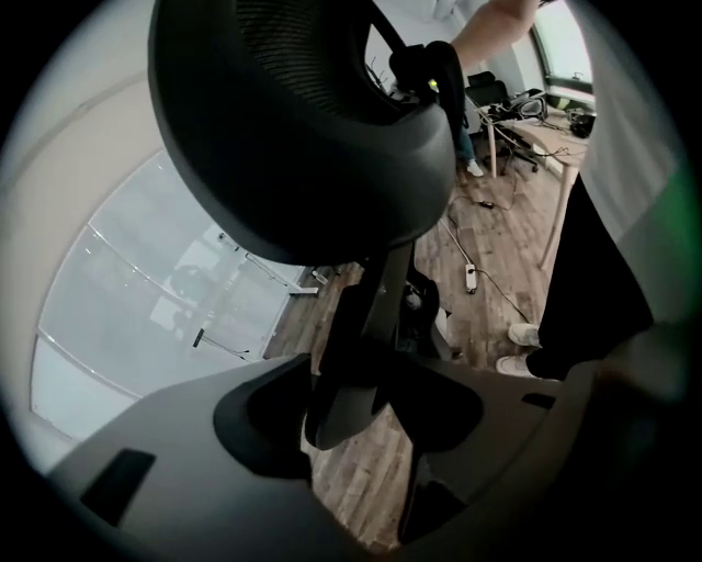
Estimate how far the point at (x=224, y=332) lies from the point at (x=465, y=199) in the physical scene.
approx. 9.5 feet
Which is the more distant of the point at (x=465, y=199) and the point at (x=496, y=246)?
the point at (x=465, y=199)
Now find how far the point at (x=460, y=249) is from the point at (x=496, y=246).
approx. 0.9 feet
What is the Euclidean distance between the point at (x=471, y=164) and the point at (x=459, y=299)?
approx. 5.5 feet
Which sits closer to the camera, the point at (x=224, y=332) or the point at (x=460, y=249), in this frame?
the point at (x=460, y=249)
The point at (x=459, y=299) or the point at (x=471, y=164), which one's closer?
the point at (x=459, y=299)
